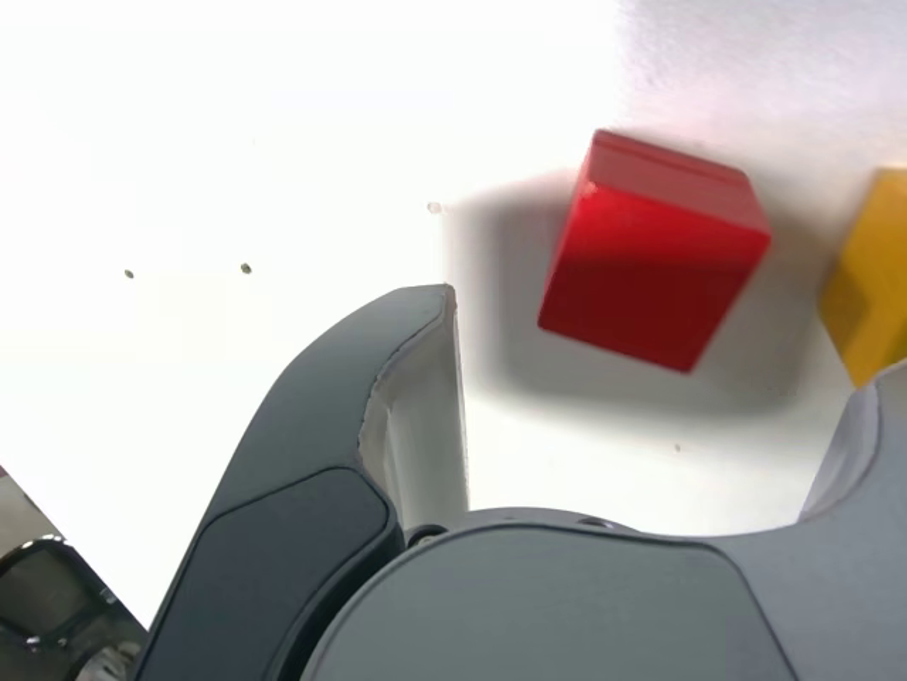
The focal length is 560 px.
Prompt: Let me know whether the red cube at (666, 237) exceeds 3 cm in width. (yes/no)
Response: yes

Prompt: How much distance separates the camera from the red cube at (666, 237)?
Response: 0.117 m

